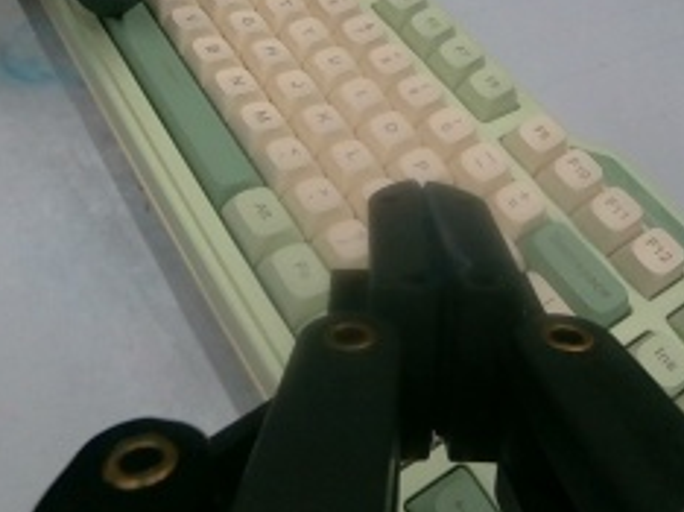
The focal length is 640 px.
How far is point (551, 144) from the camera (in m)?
0.223
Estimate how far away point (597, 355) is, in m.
0.070
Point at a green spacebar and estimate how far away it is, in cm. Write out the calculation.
Pixel: (223, 168)
Endpoints: (162, 115), (202, 91)
Apparent size = sqrt((202 - 162)^2 + (115 - 91)^2) = 47 px
Actual size: about 1.6 cm
Depth = focal length * actual size / apparent size = 640 * 1.6 / 47 = 21.8 cm
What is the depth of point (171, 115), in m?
0.215
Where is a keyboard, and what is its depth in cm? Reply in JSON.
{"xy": [296, 86], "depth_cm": 22.8}
